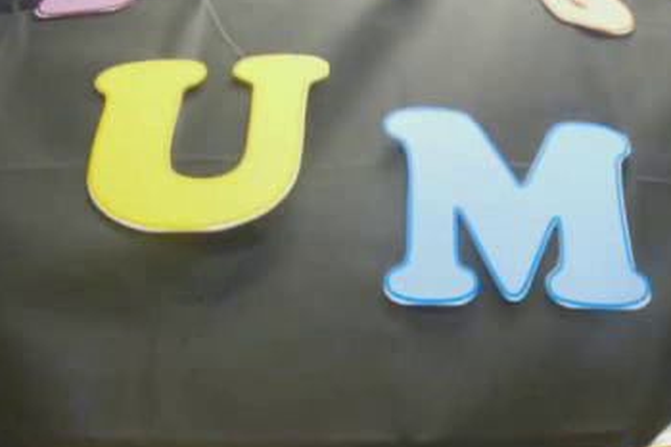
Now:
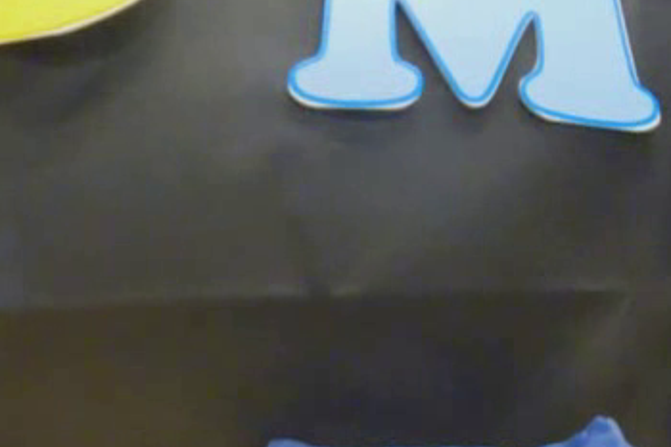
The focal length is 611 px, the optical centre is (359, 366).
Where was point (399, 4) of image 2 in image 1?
[460, 216]
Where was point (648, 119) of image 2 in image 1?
[642, 299]
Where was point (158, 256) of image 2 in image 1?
[292, 407]
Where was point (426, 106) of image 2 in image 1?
[480, 301]
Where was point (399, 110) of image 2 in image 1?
[462, 305]
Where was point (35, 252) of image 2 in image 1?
[199, 398]
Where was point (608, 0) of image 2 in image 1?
[614, 196]
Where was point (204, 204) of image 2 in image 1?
[326, 371]
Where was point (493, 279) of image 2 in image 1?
[527, 424]
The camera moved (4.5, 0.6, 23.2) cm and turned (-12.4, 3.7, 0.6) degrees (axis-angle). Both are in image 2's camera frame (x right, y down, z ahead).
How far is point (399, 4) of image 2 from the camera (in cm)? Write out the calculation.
In image 1: (460, 216)
Lens distortion: too large to triangulate
Estimated depth: about 49.4 cm
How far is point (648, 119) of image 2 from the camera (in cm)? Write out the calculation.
In image 1: (642, 299)
Lens distortion: too large to triangulate
Estimated depth: about 54.2 cm
